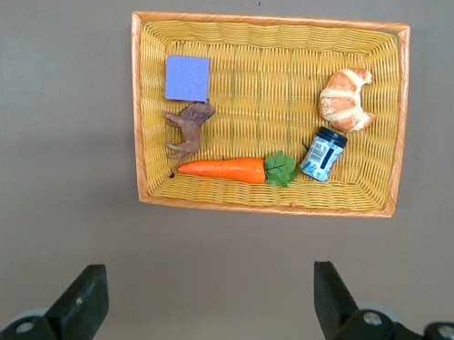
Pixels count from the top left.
| forward gap from the fingertips along the approach axis to the orange tray located at (136,102) | 35 cm |
| lateral correction for the orange tray located at (136,102) | Left |
| wrist-cam vertical offset from the tool axis to the orange tray located at (136,102) | Up: 7 cm |
